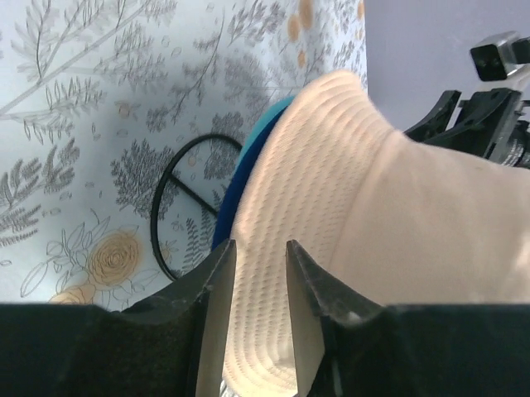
How far ahead of your fingertips is the tan hat at [412, 222], counting only the way the gripper faces?
Answer:
1.9 centimeters
How much lateral travel brings the tool tip in line with the tan hat at [412, 222]?
1: left 8.1 centimeters
2: right 8.1 centimeters
Answer:
2
